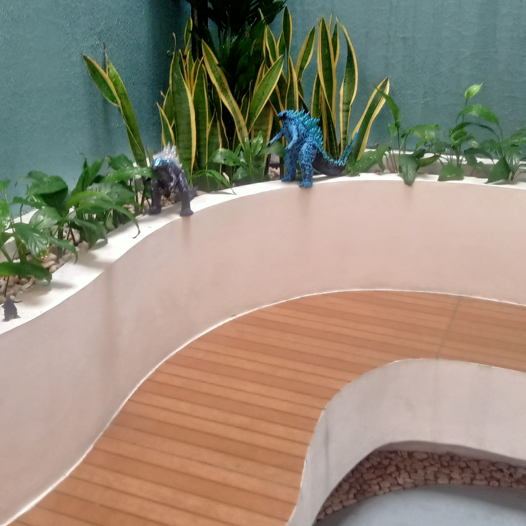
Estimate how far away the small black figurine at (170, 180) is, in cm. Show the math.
Edges: (164, 147), (160, 211)
Physical size ≈ 17.2 cm
Size in pixels = √((164 - 160)² + (211 - 147)²) = 64 px
Focal length ≈ 870 px
Distance = focal length × physical size / size in pixels = 870 × 17.2 / 64 = 233.8 cm
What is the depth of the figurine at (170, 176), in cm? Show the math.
Edges: (164, 148), (160, 212)
Physical size ≈ 17.2 cm
Size in pixels = √((164 - 160)² + (212 - 148)²) = 64 px
Distance = focal length × physical size / size in pixels = 870 × 17.2 / 64 = 233.8 cm
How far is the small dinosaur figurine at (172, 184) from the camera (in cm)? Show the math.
Edges: (165, 147), (160, 211)
Physical size ≈ 17.4 cm
Size in pixels = √((165 - 160)² + (211 - 147)²) = 64 px
Distance = focal length × physical size / size in pixels = 870 × 17.4 / 64 = 236.5 cm
